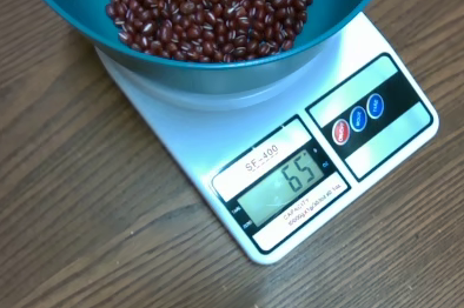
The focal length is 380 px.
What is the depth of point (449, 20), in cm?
27.5
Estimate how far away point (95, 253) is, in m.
0.226
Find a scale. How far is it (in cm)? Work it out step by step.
Position in the image: (283, 148)
Edges: (178, 163), (368, 19)
Span in pixels = √((368 − 178)² + (163 − 19)²) = 238 px
Physical span ≈ 15.1 cm
Depth = focal length × physical span / span in pixels = 380 × 15.1 / 238 = 24.1 cm
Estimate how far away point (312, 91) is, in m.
0.231
